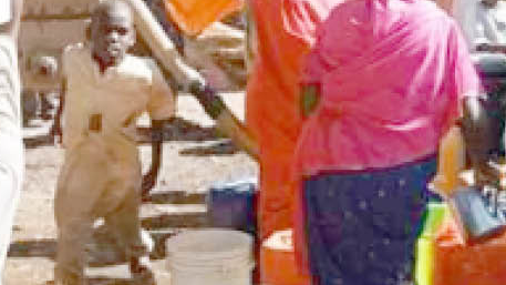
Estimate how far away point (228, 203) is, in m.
5.254
